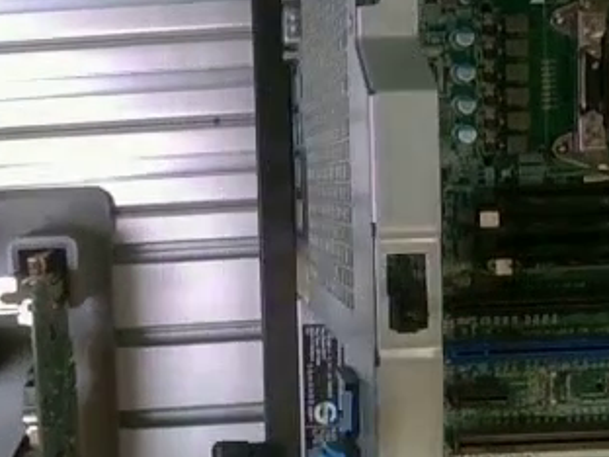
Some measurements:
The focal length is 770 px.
[request] How do the point at (x=8, y=307) and the point at (x=100, y=243) compare, which is closer to the camera?
[reply] The point at (x=8, y=307).
[request] Camera distance of the point at (x=250, y=282)? I need it in m.
[reply] 0.362 m.
[request] Tell me the distance from the camera to the point at (x=28, y=112). I need it in m.
[reply] 0.344 m.
[request] How far from the camera would you say the point at (x=529, y=368) is? I need it in m.
[reply] 0.359 m.
